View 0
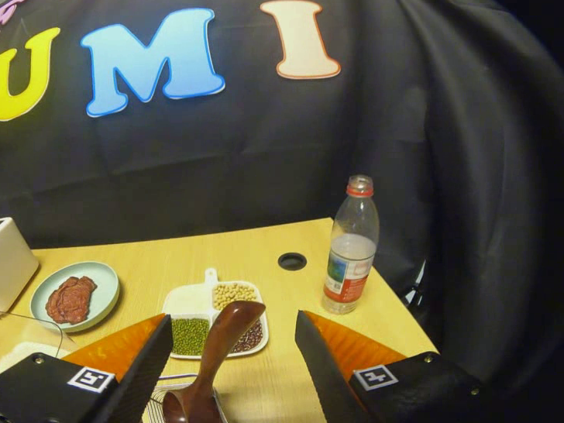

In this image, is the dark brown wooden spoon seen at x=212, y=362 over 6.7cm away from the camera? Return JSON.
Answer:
{"answer": true}
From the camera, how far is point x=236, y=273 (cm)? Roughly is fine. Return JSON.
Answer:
{"answer_cm": 42}
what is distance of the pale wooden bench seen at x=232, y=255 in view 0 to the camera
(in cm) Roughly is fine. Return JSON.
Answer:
{"answer_cm": 47}
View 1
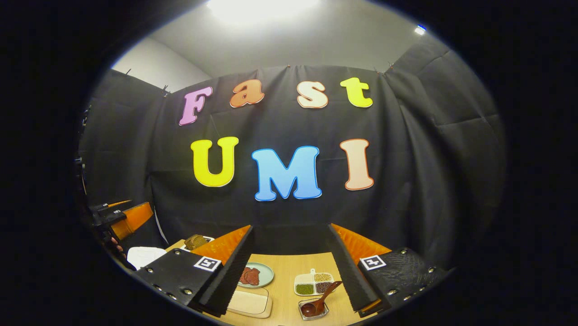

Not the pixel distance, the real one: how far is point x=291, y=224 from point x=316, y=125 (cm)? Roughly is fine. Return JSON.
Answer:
{"answer_cm": 62}
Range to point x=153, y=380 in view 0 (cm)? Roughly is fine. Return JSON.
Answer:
{"answer_cm": 8}
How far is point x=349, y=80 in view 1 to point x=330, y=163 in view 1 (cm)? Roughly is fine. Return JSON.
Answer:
{"answer_cm": 69}
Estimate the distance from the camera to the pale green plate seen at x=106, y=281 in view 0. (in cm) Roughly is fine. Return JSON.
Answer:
{"answer_cm": 37}
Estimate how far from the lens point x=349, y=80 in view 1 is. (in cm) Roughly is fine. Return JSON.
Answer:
{"answer_cm": 78}
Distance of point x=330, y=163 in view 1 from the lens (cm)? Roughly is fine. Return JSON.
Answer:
{"answer_cm": 73}
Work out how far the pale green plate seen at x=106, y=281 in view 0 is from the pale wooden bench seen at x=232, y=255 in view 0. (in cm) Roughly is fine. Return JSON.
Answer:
{"answer_cm": 26}
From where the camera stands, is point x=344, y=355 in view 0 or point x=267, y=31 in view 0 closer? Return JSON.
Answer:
{"answer": "point x=344, y=355 in view 0"}
